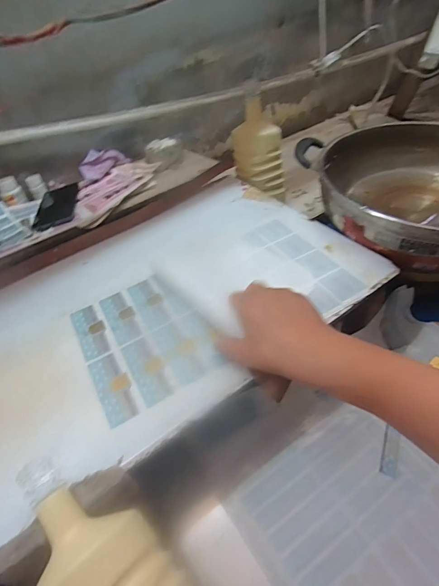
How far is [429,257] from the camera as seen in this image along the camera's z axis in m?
0.484

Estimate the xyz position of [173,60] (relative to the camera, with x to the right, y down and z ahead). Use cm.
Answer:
(-10.5, -52.3, 81.2)

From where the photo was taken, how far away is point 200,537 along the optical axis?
40.2cm

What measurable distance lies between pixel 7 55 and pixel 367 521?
2.932 ft

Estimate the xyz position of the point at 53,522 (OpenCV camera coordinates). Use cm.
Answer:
(-13.7, 18.9, 29.6)

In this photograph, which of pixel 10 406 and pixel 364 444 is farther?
pixel 364 444

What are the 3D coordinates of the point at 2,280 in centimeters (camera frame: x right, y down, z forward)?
(-34.6, -1.9, 57.5)

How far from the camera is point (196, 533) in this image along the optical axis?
40.3cm

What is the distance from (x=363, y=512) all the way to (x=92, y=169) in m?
0.764

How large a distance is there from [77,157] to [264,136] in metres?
0.424

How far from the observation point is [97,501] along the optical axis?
0.310 metres

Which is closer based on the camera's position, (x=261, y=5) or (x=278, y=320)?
(x=278, y=320)

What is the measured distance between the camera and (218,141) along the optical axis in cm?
100.7

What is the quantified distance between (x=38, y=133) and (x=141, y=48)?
282mm

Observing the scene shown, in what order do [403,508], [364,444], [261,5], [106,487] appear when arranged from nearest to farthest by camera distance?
1. [106,487]
2. [403,508]
3. [364,444]
4. [261,5]

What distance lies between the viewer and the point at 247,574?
38.3 centimetres

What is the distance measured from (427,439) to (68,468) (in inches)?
12.88

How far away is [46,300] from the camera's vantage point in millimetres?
538

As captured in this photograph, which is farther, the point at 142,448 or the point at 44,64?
the point at 44,64

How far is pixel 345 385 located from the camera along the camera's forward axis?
316mm

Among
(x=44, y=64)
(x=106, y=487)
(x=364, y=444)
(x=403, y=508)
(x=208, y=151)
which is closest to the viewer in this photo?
(x=106, y=487)

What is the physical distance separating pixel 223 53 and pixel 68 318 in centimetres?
74.3

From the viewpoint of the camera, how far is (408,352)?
559mm
